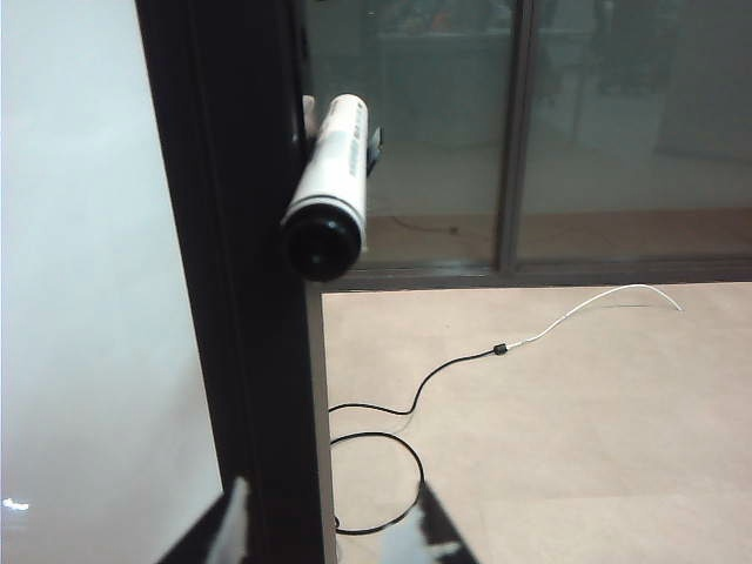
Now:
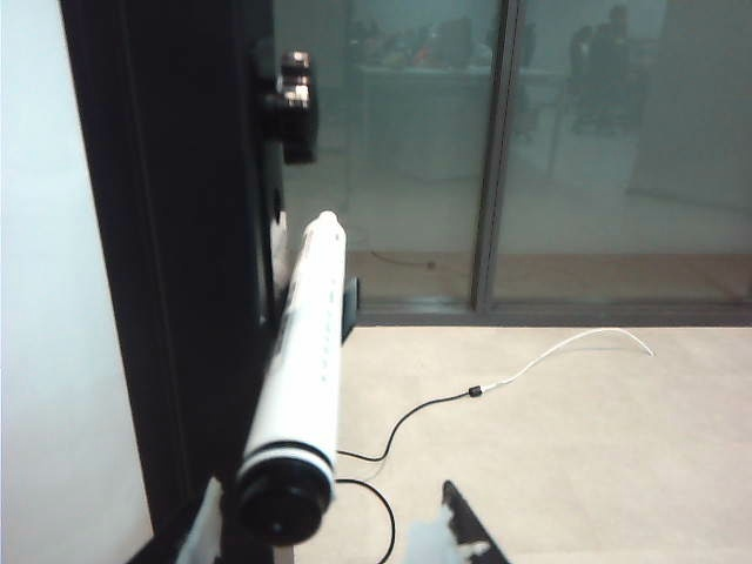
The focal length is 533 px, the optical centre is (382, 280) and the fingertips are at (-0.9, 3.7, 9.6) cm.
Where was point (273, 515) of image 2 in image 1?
[312, 250]
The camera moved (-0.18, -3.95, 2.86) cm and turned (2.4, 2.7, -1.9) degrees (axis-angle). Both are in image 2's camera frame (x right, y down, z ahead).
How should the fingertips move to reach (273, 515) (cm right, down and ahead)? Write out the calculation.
Match in image 1: (312, 250)
Lens distortion: small
Without the rotation = (312, 250) rotated by (-2.4, -2.7, 1.9) degrees = (287, 269)
Shift in y = 269 − 515 = -246 px
Pixels from centre = 269 − 280 = -11 px
Depth = (focal length × move down − pixels from centre × move ahead) / shift = (533 × (-3.95) − (-11) × 2.86) / (-246) = (-2105.35 − (-31.46)) / (-246) = -2073.89 / (-246) = 8.4 cm
Right of the camera = (x − centre x) × depth / focal length = (273 − 382) × 8.4 / 533 = -1.7 cm
Down from the camera = (y − centre y) × depth / focal length = (515 − 280) × 8.4 / 533 = 3.7 cm
Offset = (right, down, depth) − fingertips = (-1.7, 3.7, 8.4) − (-0.9, 3.7, 9.6) = (-0.8, 0.0, -1.2) cm
Between the fingers? yes
